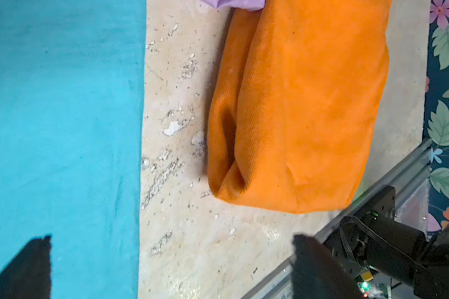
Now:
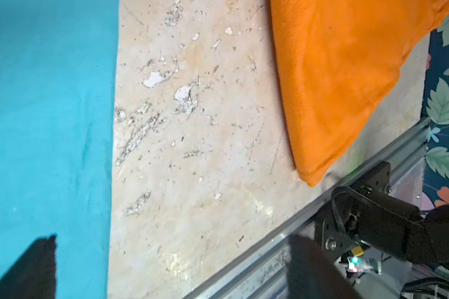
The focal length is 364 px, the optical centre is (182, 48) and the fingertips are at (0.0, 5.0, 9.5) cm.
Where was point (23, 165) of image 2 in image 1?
[66, 219]
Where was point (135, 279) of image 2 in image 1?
out of view
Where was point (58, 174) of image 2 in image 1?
[94, 224]
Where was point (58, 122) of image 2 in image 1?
[95, 177]
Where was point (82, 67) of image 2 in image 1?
[114, 128]
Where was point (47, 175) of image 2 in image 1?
[85, 225]
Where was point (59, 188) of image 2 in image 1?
[95, 236]
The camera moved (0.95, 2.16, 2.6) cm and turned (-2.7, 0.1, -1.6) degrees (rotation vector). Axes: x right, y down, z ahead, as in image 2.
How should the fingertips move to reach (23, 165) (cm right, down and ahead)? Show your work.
Match in image 1: (66, 219)
Lens distortion: small
With the camera's turn undone = (66, 219) rotated by (2.7, -0.1, 1.6) degrees = (63, 195)
Shift in x = 63 - 23 = 40 px
Pixels from centre = 63 - 182 = -119 px
Depth = (focal length * move right - pixels from centre * move ahead) / shift = (364 * 0.95 - (-119) * 2.6) / 40 = (345.8 - (-309.4)) / 40 = 655.2 / 40 = 16.4 cm
Right of the camera ≈ -7.2 cm
Down from the camera ≈ 5.0 cm
Offset = (right, down, depth) - fingertips = (-7.2, 5.0, 16.4) - (0.0, 5.0, 9.5) = (-7.2, 0.0, 6.9) cm
Between the fingers? no
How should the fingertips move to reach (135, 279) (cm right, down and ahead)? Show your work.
Match in image 1: out of view, so can't triangulate
Estimated depth ≈ 24.2 cm
Right of the camera ≈ -3.1 cm
Down from the camera ≈ 14.4 cm
Offset = (right, down, depth) - fingertips = (-3.1, 14.4, 24.2) - (0.0, 5.0, 9.5) = (-3.1, 9.4, 14.7) cm
Between the fingers? no
